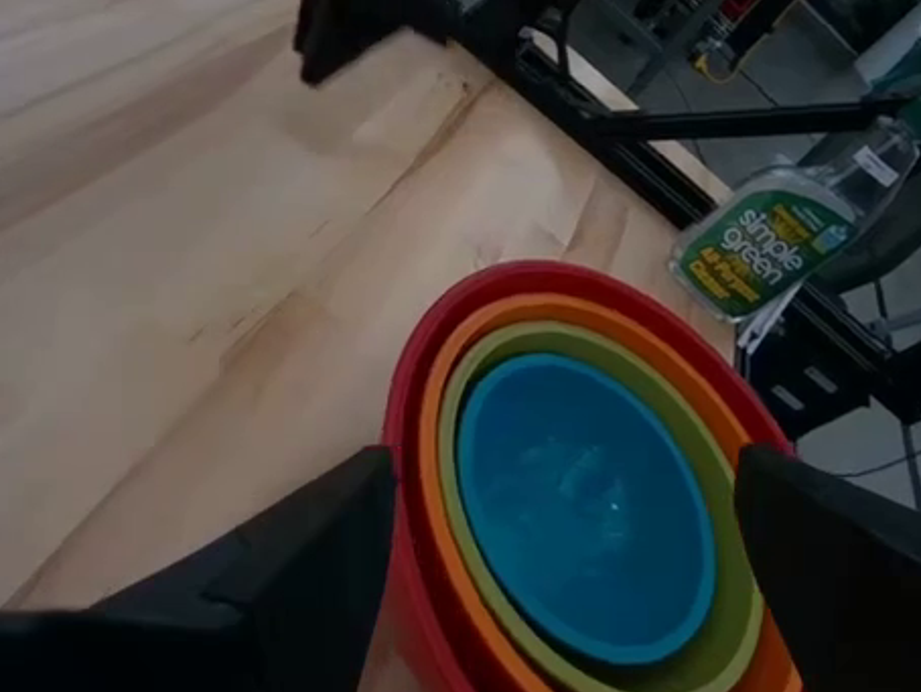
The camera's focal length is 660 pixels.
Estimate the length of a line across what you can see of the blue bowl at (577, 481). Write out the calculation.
True span ≈ 15.2 cm
Edge pixels: (496, 367), (674, 653)
Span in the image = √((674 − 496)² + (653 − 367)²) = 337 px
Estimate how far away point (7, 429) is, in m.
0.261
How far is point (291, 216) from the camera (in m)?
0.404
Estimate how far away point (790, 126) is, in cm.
59.2
